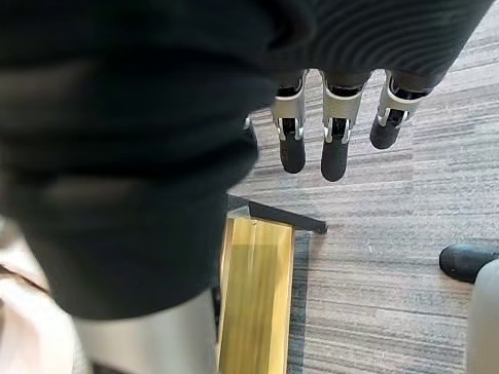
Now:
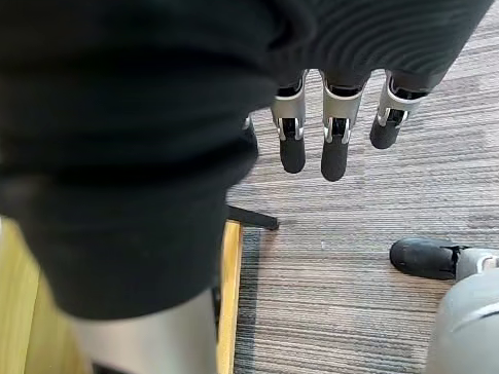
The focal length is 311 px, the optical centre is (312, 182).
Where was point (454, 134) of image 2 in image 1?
out of view
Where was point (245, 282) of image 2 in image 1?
[295, 282]
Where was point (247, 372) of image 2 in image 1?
[297, 369]
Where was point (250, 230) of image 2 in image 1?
[300, 233]
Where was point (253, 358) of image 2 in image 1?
[303, 355]
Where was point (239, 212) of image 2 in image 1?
[289, 215]
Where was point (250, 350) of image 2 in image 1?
[301, 348]
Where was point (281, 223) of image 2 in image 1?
[329, 227]
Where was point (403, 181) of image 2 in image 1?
[454, 186]
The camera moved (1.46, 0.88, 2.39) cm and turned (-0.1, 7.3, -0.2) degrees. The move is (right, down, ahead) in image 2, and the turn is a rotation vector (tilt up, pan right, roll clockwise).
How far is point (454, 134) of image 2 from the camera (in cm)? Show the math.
In image 1: out of view, so can't triangulate
Depth by eye: about 56.1 cm
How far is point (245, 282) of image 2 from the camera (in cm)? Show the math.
In image 1: (295, 282)
Lens distortion: small
Without the rotation = (295, 282) rotated by (0.1, -7.3, 0.2) degrees = (254, 283)
Parallax in x = 254 - 245 = 9 px, too small to triangulate
Depth by eye: about 65.8 cm
